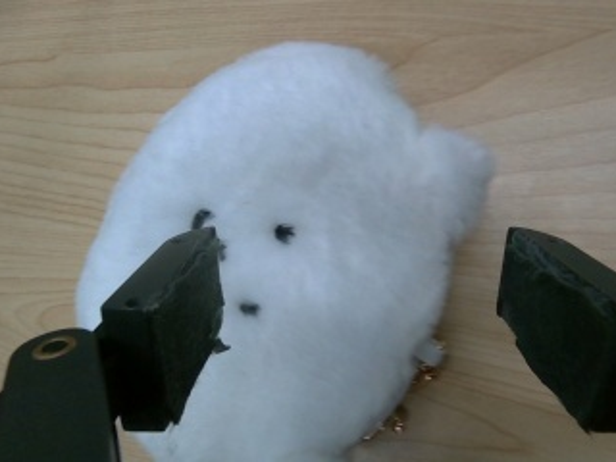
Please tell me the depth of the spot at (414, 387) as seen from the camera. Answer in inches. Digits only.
5.4
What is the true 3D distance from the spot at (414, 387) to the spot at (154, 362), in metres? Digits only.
0.096
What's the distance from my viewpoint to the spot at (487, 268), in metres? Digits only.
0.134
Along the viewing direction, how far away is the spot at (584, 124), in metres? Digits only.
0.131
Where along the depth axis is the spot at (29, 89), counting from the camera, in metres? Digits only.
0.223
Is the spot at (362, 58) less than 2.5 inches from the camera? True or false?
False.
